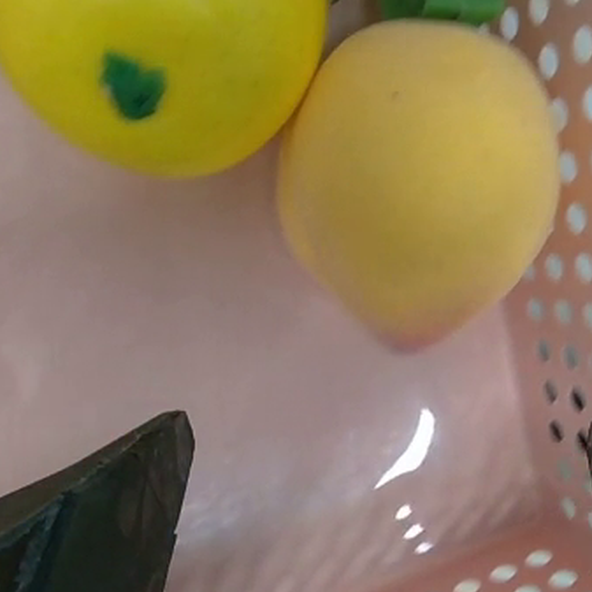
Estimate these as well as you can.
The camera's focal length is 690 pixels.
1. For alignment with the yellow toy fruit at (160,41), what lateral step should the arm take?
A) left: 4.8cm
B) right: 4.8cm
A
2. how much further forward from fingertips to the yellow toy fruit at (160,41)
A) 2.6cm
B) 27.4cm
C) 12.6cm
D) 5.8cm
D
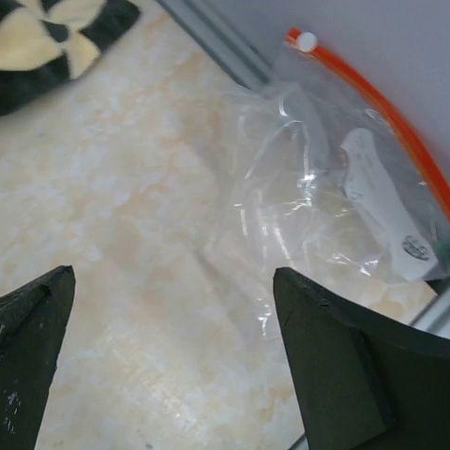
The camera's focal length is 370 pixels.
3. For alignment with the zipper at (405,133), what lateral step should the arm take?
A) left: 18.8cm
B) right: 18.8cm
B
4. how much further forward from fingertips to the zipper at (405,133)
A) 17.2cm
B) 32.5cm
A
